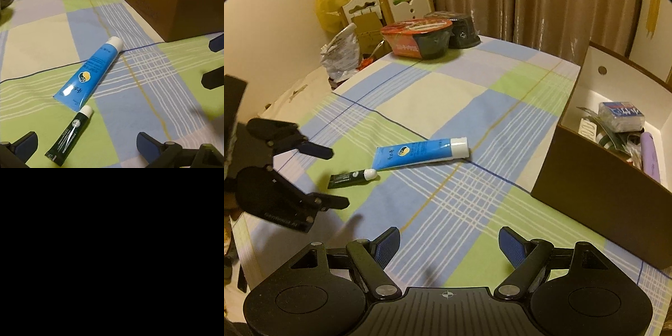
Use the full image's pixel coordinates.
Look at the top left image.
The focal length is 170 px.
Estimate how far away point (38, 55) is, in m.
0.299
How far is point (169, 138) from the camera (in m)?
0.193
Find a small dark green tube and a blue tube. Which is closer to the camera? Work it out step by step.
Small dark green tube: pixel (69, 138), depth: about 19.6 cm
Blue tube: pixel (91, 74), depth: about 24.5 cm
Comparison: 19.6 < 24.5
Answer: small dark green tube
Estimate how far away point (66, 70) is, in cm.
27.3
